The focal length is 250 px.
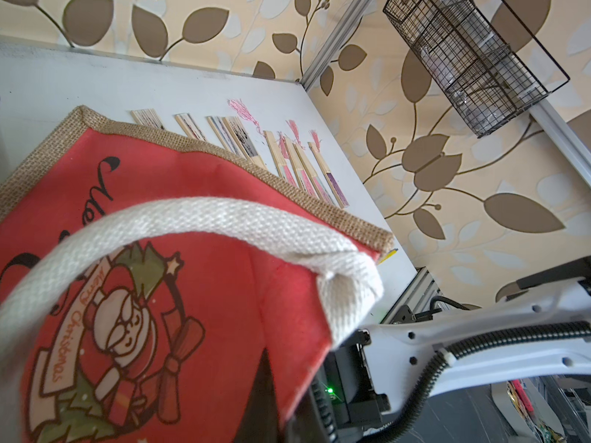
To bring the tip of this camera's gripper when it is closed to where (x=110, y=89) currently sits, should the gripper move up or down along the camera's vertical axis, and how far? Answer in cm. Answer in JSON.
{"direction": "up", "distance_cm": 27.4}

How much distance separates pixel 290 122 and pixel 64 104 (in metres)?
0.51

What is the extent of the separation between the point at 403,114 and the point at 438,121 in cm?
9.6

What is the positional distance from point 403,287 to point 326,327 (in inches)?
27.00

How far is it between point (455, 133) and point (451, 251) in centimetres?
31.1

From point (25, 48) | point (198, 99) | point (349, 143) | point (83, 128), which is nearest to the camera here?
point (83, 128)

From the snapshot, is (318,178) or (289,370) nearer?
(289,370)

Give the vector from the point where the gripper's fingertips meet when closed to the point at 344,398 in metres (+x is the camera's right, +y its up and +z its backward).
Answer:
(0.043, -0.082, -0.105)

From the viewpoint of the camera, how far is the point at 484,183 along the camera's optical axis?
2.171 ft

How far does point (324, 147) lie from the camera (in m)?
0.77

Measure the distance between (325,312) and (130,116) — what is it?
19.96 inches

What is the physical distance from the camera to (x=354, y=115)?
2.762 ft

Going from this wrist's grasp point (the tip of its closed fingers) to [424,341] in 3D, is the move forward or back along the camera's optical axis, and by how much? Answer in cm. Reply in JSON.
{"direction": "forward", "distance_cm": 11.1}

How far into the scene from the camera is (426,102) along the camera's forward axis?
0.70 m

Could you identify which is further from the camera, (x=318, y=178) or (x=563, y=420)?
(x=563, y=420)

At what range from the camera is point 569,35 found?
1.682 ft

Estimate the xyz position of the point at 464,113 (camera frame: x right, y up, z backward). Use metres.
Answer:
(0.356, 0.214, -0.545)

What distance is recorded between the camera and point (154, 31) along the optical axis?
1.605ft

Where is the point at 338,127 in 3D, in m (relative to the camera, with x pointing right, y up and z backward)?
(0.152, 0.312, -0.888)

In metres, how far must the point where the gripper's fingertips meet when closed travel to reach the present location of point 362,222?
0.06

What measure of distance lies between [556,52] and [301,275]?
2.500 feet

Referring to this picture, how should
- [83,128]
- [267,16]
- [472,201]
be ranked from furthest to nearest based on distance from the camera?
1. [472,201]
2. [267,16]
3. [83,128]

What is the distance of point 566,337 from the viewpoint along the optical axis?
0.18 meters

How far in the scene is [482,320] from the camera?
20.1 centimetres

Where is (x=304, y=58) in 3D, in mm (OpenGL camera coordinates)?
(29, 504, -821)

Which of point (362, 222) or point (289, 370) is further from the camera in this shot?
point (362, 222)

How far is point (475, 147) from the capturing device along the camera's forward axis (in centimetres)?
65.6
